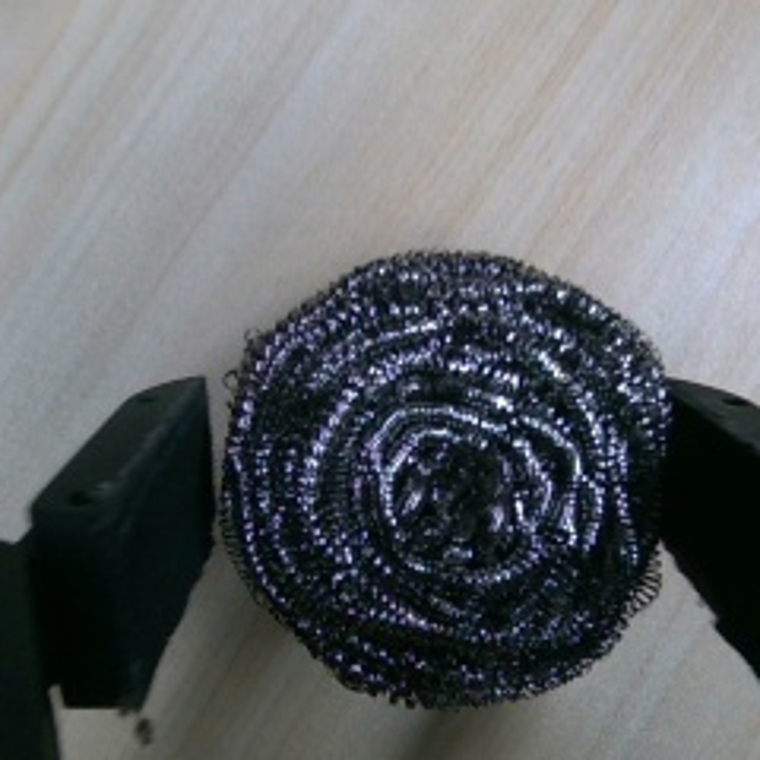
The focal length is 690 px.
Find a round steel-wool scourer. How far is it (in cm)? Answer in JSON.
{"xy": [451, 403], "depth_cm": 8.0}
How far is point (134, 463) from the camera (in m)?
0.071
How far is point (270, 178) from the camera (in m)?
0.119
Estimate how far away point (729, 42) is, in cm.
12.5
